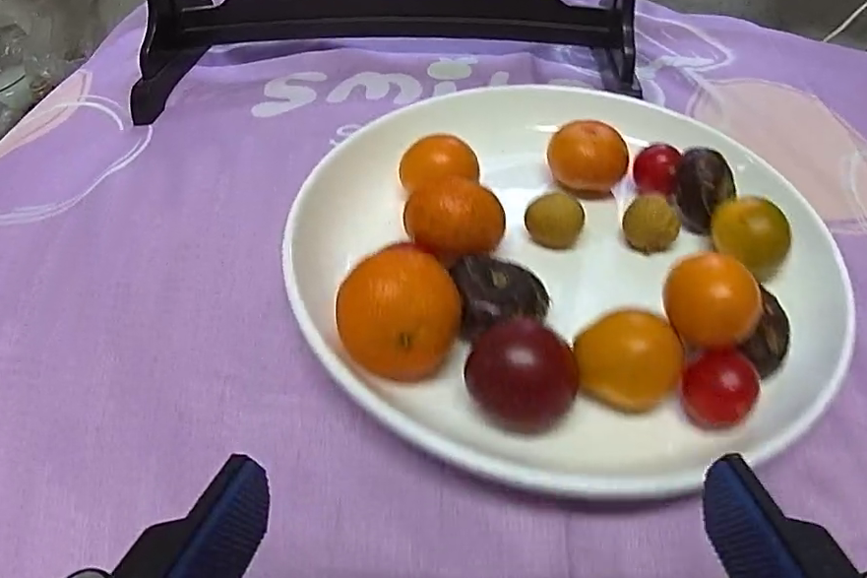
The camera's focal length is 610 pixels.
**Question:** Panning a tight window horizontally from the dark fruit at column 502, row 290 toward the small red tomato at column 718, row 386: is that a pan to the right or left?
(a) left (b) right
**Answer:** b

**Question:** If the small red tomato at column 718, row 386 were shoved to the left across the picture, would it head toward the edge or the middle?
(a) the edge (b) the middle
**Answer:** b

